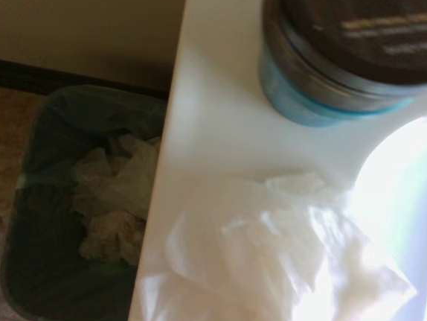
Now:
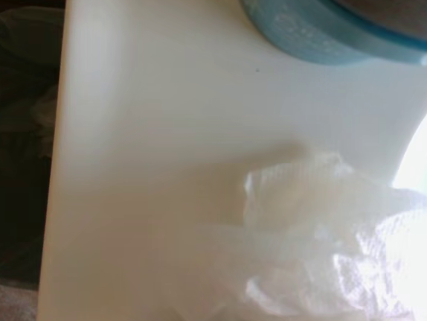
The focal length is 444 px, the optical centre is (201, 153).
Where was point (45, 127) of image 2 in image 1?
[80, 184]
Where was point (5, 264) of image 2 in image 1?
[35, 303]
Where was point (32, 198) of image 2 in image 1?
[61, 248]
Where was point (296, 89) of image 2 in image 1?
[292, 138]
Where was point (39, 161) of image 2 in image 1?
[71, 215]
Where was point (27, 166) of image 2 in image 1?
[61, 218]
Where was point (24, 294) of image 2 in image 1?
out of view
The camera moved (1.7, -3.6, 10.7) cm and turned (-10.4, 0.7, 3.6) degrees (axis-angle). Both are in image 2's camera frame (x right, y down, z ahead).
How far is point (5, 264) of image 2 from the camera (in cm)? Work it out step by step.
In image 1: (35, 303)
Lens distortion: small
With the camera's turn undone = (35, 303) rotated by (10.4, -0.7, -3.6) degrees = (43, 228)
Parallax in x = 43 - 5 = 38 px
Pixels from centre = 43 - 201 = -158 px
Depth = (focal length * move right - pixels from centre * move ahead) / parallax = (444 * 1.7 - (-158) * 10.7) / 38 = (754.8 - (-1690.6)) / 38 = 2445.4 / 38 = 64.4 cm
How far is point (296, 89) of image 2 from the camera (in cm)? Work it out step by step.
In image 1: (292, 138)
Lens distortion: small
With the camera's turn undone = (292, 138) rotated by (10.4, -0.7, -3.6) degrees = (285, 50)
Parallax in y = 50 - 89 = -39 px
Pixels from centre = 50 - 153 = -103 px
Depth = (focal length * move down - pixels from centre * move ahead) / parallax = (444 * (-3.6) - (-103) * 10.7) / (-39) = (-1598.4 - (-1102.1)) / (-39) = -496.3 / (-39) = 12.7 cm
